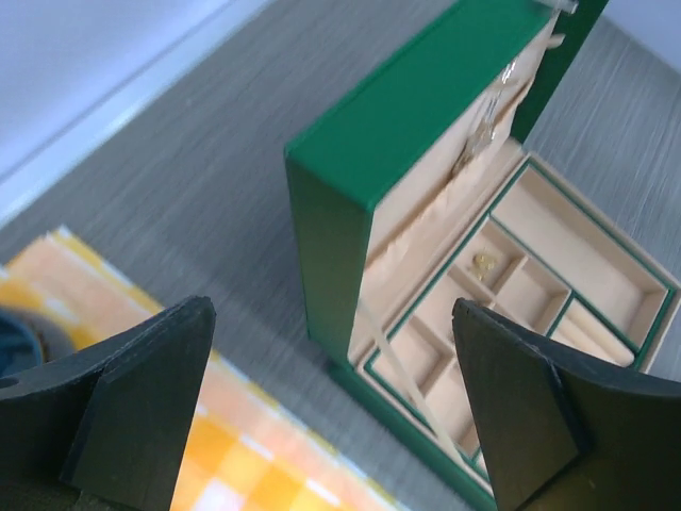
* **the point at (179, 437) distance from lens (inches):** 4.7
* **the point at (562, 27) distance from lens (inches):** 9.7
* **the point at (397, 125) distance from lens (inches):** 4.4
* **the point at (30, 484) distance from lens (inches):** 2.5
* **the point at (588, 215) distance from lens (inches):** 13.0
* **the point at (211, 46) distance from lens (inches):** 14.3
